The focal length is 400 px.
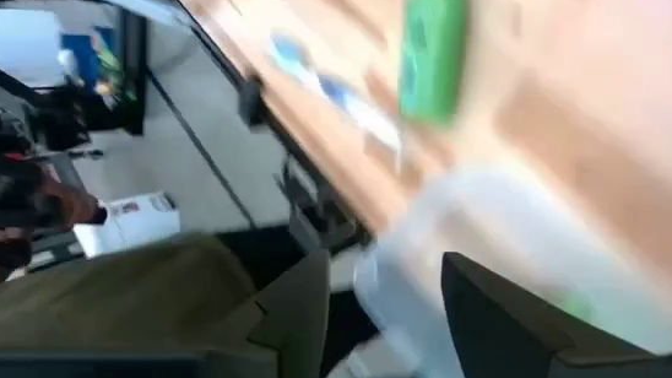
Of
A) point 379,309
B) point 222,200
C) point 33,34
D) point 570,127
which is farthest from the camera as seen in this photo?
point 33,34

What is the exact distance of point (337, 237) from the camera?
1.103ft

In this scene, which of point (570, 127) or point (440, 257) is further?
point (440, 257)

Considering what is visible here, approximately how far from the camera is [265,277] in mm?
704

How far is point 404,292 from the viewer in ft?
0.969

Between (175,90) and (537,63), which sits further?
(175,90)

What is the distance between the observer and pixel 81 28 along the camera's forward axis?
3265 millimetres

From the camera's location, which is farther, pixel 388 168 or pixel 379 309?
pixel 388 168

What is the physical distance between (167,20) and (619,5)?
0.480 meters

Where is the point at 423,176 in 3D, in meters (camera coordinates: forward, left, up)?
(0.301, -0.067, 0.010)

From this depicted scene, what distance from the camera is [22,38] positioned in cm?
332.8

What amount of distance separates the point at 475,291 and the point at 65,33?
4.180m

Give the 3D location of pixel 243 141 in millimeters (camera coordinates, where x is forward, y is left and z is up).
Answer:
(1953, 445, 227)

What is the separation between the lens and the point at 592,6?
0.649ft

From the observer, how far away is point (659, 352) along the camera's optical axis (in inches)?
8.32

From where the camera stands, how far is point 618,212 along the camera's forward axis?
0.211 meters

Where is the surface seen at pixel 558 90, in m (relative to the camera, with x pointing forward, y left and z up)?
(0.219, -0.124, 0.055)

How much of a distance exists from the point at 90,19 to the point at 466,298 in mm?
3734

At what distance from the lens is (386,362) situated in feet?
4.799

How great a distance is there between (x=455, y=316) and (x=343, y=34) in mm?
279

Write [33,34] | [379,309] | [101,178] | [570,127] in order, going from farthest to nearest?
[101,178], [33,34], [379,309], [570,127]

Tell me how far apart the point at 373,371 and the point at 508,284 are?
1.607 m

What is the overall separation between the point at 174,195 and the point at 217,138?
2.876ft
